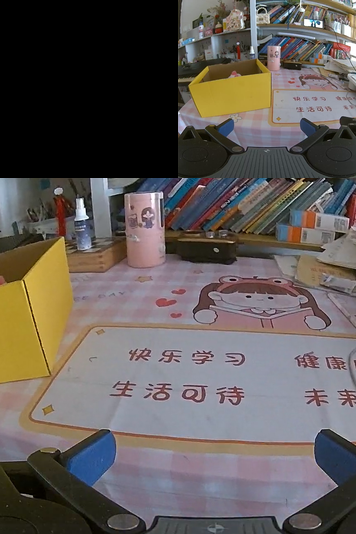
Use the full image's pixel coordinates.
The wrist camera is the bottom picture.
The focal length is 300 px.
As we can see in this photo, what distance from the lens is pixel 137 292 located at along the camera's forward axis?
1.735ft

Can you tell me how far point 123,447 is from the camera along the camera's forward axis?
252mm

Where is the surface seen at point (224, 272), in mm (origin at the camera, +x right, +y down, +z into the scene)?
(91, -167, 599)

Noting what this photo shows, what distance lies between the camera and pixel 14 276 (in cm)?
45.6

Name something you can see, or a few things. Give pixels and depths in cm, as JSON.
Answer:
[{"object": "mat", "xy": [237, 382], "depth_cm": 31.6}, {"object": "pink cylinder", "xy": [143, 228], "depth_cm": 59.5}, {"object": "black case", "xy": [207, 249], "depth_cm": 63.7}]

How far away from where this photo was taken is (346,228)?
626mm

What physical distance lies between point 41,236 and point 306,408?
2.825ft

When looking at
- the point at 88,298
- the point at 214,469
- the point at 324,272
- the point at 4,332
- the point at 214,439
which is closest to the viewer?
the point at 214,469

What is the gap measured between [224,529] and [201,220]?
801 mm

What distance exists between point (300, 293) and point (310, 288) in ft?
0.114

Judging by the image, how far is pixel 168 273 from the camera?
0.606 metres

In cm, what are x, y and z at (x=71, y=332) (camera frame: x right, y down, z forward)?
(-15.2, -3.4, 42.4)

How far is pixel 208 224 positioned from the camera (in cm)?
75.5

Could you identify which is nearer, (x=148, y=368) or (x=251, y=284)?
(x=148, y=368)

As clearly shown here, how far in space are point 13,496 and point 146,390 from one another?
0.830 ft

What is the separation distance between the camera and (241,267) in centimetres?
63.0

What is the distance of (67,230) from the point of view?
0.871 meters

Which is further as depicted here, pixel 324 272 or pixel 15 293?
pixel 324 272
